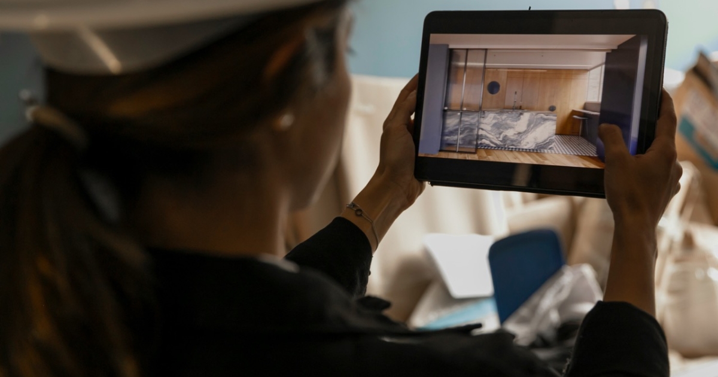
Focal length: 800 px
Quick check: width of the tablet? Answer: 25.5 centimetres
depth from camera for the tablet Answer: 81.2 centimetres
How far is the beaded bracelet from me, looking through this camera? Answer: 83.6 centimetres
